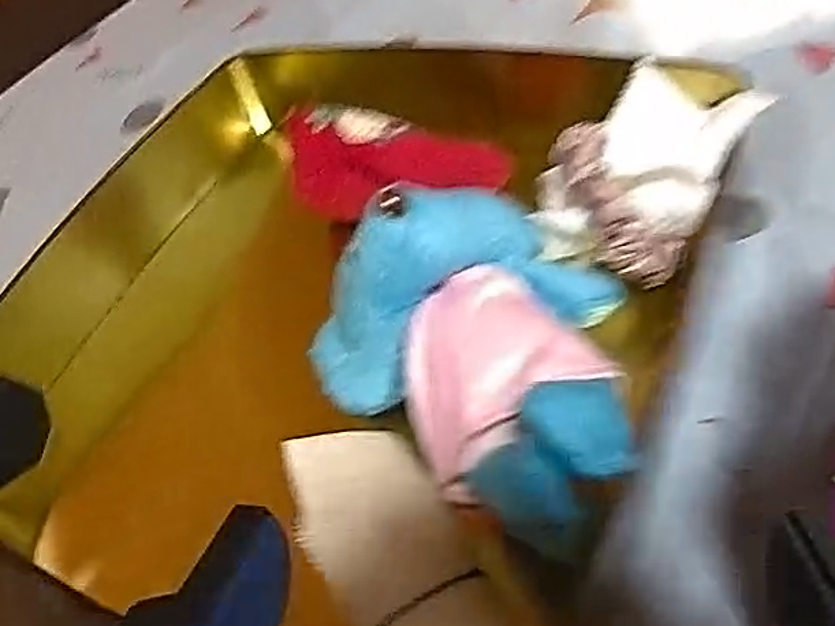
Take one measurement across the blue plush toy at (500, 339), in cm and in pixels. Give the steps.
True span: about 7.6 cm
Opposite edges: (422, 447), (556, 264)
Span in the image = sqrt((556 - 422)^2 + (447 - 264)^2) = 227 px
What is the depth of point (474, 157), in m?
0.358
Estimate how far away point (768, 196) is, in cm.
35.2
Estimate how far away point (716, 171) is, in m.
0.286
